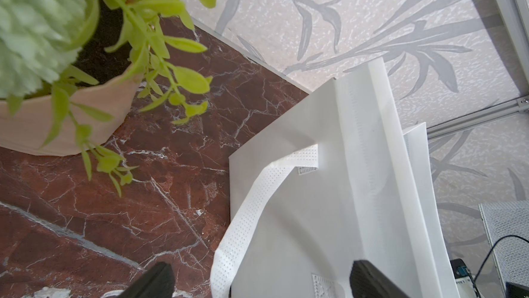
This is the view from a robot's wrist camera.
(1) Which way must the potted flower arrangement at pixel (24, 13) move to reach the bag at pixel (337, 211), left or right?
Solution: right
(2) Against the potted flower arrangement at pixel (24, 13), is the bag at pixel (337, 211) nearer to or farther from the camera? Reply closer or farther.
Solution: farther
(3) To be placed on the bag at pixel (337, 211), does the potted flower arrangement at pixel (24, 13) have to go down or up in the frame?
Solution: down
